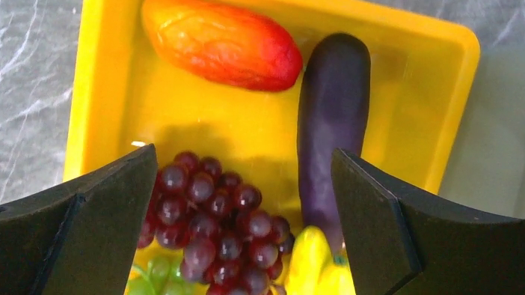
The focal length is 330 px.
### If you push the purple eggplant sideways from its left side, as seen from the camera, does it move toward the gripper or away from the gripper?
away from the gripper

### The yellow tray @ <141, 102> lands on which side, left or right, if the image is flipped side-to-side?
right

